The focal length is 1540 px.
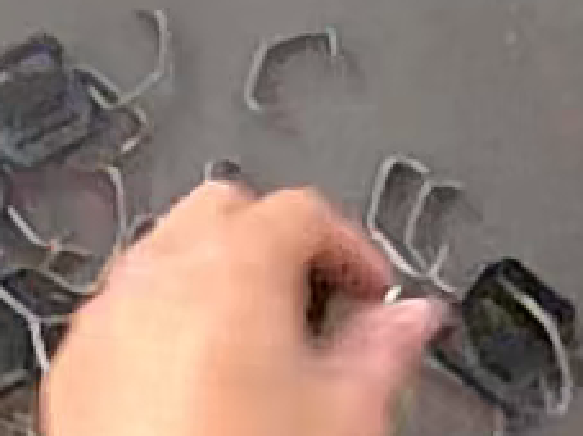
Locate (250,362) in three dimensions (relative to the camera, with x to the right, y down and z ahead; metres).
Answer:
(-0.009, 0.031, 0.328)

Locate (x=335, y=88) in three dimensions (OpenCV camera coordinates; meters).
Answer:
(0.012, -0.037, 0.441)

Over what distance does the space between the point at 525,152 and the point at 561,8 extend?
0.144 ft

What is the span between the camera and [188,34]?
439 millimetres

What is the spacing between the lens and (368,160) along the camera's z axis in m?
0.437

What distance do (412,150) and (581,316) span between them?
6.4 cm

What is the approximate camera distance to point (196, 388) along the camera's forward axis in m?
0.324

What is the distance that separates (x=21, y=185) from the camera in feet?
1.405

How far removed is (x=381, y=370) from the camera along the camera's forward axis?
36.4 cm

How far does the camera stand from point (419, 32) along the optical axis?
44.6 cm

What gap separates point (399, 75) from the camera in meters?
0.443

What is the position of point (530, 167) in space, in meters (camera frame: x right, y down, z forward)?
(0.065, -0.014, 0.439)

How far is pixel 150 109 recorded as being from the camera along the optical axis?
1.429 feet

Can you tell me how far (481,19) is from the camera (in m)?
0.449

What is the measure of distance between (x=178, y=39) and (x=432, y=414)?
12.6 centimetres

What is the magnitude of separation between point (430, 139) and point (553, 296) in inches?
2.15
